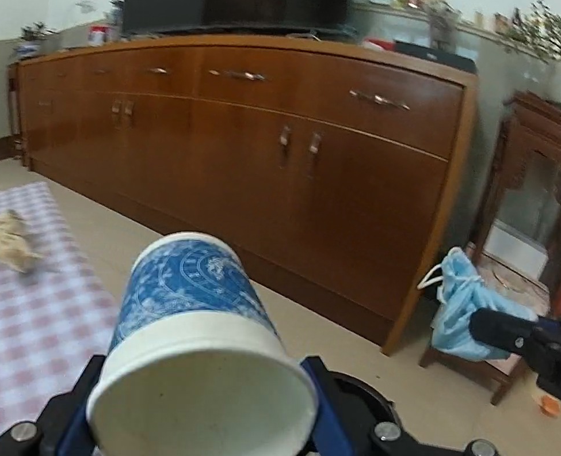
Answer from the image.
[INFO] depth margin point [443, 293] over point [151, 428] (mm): 109
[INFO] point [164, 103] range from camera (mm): 1111
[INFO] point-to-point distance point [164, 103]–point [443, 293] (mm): 1130
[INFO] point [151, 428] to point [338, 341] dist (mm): 929
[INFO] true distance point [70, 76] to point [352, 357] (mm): 1656
